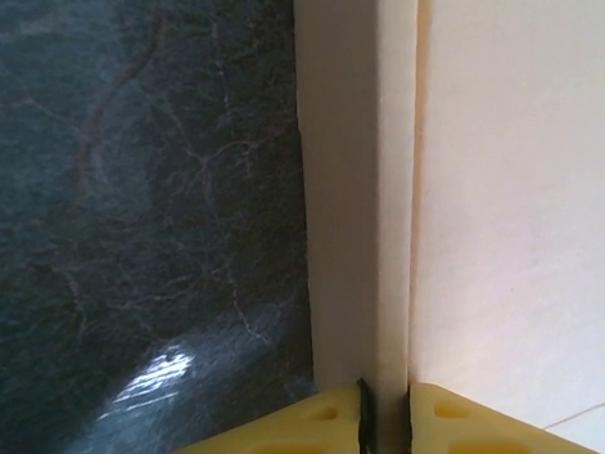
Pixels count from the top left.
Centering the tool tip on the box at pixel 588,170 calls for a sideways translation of 4 centimeters right.
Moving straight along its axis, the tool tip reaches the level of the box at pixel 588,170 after 3 centimeters.
